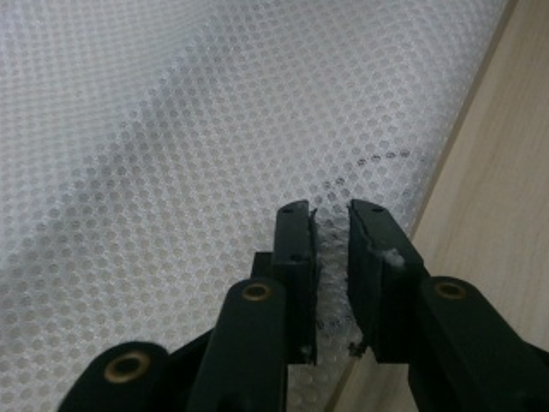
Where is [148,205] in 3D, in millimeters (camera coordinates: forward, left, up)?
(134, 44, 0)

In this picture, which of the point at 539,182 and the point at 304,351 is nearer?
the point at 304,351

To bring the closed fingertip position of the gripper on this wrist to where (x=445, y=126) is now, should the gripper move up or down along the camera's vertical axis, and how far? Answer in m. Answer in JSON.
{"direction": "up", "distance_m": 0.037}

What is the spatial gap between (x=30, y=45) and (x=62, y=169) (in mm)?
73

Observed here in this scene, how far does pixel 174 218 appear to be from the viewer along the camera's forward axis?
0.392 ft

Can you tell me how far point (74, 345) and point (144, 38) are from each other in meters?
0.13

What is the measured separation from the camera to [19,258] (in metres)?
0.13

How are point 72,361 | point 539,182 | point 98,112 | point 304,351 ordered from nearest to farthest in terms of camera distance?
point 304,351 < point 72,361 < point 539,182 < point 98,112

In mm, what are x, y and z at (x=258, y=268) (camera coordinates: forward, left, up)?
(88, 4, -15)

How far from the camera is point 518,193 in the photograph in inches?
4.85

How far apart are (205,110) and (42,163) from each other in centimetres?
6.4

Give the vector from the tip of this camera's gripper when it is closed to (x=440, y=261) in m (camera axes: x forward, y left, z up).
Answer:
(0.005, -0.037, -0.011)

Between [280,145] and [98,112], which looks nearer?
[280,145]

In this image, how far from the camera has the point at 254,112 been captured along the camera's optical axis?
0.451 feet

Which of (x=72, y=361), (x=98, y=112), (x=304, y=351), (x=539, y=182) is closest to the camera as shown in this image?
(x=304, y=351)

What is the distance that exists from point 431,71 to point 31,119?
0.531 feet

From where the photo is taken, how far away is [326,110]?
0.14 metres

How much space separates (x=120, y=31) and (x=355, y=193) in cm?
13.6

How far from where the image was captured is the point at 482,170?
0.13 meters

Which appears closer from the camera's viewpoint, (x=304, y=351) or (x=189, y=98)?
(x=304, y=351)

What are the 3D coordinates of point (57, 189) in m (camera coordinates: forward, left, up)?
(0.136, 0.076, 0.006)

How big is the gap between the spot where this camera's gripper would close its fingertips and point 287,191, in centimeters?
1.8

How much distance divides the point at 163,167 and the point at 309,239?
0.07 m

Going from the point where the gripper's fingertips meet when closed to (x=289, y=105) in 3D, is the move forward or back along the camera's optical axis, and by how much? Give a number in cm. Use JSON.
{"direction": "forward", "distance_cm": 2.4}

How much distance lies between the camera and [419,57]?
0.14 m

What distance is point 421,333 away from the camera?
6.7 cm

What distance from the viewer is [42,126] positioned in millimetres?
158
